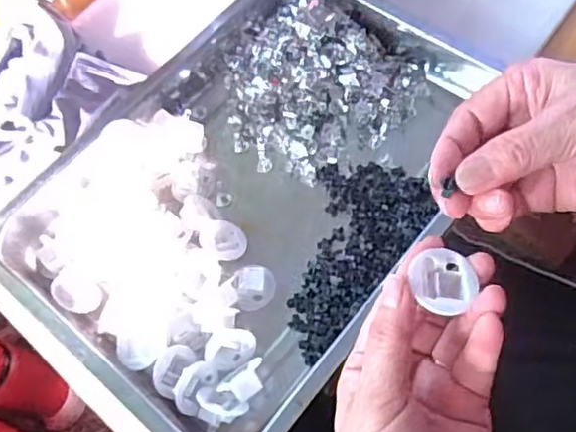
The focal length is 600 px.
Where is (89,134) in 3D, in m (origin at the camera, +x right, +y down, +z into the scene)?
(-0.155, -0.064, 0.494)

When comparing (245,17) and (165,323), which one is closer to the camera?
(165,323)

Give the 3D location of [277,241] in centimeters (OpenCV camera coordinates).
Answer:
(-0.8, 2.0, 46.6)

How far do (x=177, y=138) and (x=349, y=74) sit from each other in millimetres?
151

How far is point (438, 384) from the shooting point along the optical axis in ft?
0.994

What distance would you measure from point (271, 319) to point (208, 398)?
0.071m

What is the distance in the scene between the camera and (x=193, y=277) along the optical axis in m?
0.438

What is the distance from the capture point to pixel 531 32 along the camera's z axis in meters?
0.537

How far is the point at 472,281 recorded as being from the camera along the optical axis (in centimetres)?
28.4

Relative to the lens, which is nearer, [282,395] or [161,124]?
[282,395]

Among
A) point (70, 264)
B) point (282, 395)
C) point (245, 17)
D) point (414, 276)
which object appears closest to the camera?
point (414, 276)

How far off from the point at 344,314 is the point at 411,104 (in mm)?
190

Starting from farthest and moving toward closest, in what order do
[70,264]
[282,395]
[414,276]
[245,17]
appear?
[245,17], [70,264], [282,395], [414,276]

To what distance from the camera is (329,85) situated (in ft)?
1.646

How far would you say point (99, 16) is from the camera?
600mm

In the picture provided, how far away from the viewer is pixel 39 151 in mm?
506

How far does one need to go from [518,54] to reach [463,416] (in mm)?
368

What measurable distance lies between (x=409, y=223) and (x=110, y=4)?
1.222 feet

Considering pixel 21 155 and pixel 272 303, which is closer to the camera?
pixel 272 303

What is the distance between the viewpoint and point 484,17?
1.800 feet

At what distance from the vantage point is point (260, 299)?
1.457 feet

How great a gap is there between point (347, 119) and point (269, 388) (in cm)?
22.4

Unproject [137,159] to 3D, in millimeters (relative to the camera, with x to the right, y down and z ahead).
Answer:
(-119, -45, 496)
